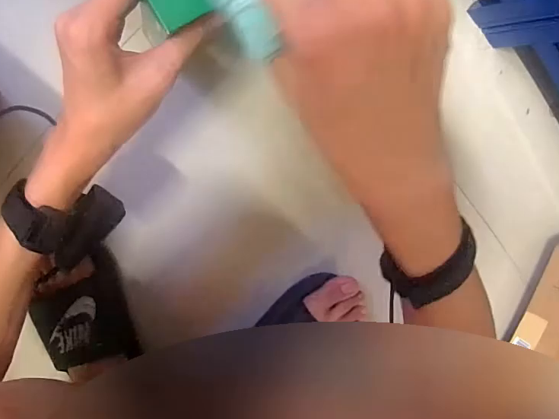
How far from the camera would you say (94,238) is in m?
0.35

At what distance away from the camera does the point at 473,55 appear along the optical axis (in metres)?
0.58

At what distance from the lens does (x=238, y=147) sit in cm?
53.7

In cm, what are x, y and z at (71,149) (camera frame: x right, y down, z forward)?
(-13.5, -3.8, 28.2)

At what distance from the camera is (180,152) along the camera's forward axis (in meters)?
0.52

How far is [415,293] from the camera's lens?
11.33 inches

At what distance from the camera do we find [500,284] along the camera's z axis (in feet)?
2.21

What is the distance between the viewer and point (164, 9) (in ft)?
0.78

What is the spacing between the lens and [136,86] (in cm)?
27.5

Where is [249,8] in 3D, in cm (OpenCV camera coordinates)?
(-1.3, -9.2, 20.1)

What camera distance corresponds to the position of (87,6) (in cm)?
23.4

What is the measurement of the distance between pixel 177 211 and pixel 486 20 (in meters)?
0.47

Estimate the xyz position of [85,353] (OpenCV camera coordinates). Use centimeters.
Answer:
(-20.9, 16.3, 46.6)
